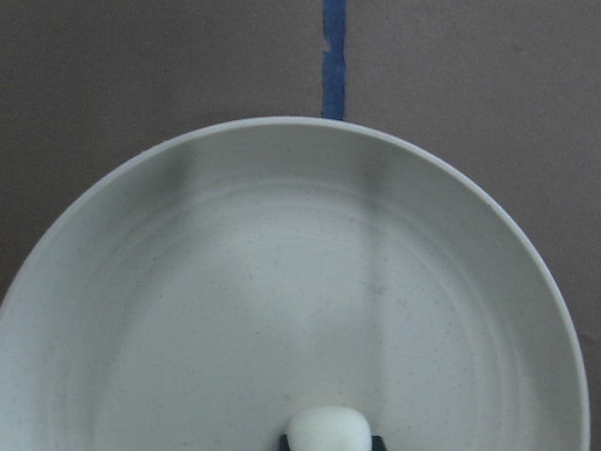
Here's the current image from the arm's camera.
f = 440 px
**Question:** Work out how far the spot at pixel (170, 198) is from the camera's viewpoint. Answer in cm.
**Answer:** 16.0 centimetres

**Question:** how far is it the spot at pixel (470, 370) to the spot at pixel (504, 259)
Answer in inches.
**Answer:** 1.8 inches

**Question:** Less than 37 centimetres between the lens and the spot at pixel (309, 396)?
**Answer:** Yes

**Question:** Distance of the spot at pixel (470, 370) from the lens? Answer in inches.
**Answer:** 6.8 inches

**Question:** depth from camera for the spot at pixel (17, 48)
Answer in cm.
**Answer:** 17.6 centimetres

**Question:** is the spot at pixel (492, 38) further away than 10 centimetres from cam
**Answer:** Yes

